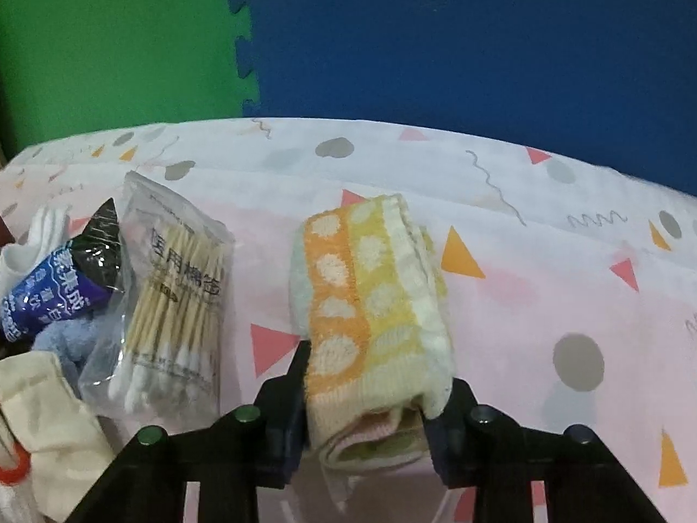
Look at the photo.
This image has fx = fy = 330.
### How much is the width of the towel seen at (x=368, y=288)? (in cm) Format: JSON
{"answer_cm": 4.5}

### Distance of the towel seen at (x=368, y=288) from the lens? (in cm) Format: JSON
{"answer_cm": 12.2}

